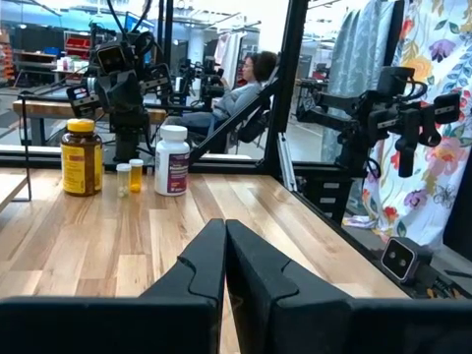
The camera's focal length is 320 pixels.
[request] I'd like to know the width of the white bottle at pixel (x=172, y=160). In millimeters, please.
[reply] About 61 millimeters
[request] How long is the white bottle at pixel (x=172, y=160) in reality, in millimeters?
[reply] About 135 millimeters
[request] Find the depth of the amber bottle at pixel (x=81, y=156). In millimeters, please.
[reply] About 562 millimeters
